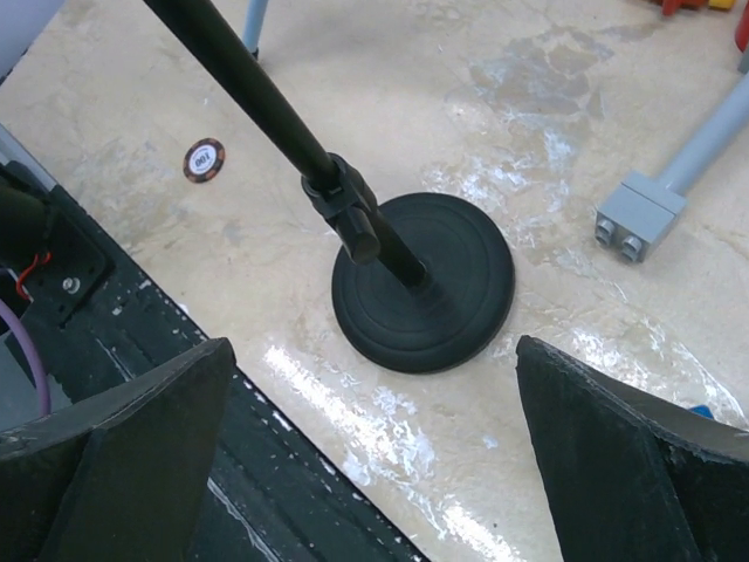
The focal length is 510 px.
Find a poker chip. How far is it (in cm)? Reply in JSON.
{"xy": [206, 155], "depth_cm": 41.6}
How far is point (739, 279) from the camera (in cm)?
26.1
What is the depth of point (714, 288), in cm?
26.4
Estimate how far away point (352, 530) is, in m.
0.292
